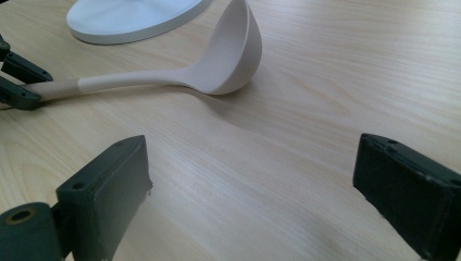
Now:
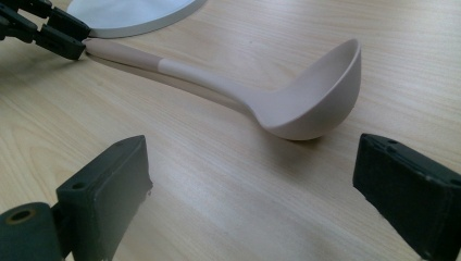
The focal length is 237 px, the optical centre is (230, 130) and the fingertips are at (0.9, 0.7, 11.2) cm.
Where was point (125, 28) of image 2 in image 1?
[124, 35]
